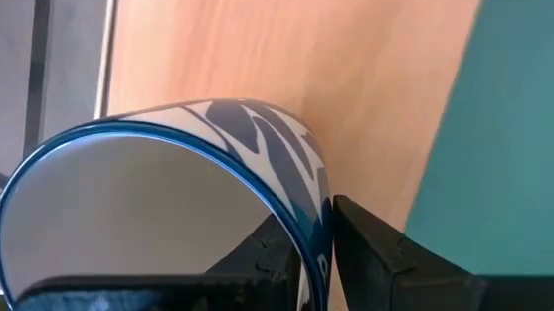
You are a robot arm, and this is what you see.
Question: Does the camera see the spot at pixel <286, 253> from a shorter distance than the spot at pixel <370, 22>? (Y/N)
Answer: Y

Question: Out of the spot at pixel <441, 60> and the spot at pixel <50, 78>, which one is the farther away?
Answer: spot at pixel <50, 78>

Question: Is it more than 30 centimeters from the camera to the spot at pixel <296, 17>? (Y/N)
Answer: N

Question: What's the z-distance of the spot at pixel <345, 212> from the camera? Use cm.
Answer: 9.0

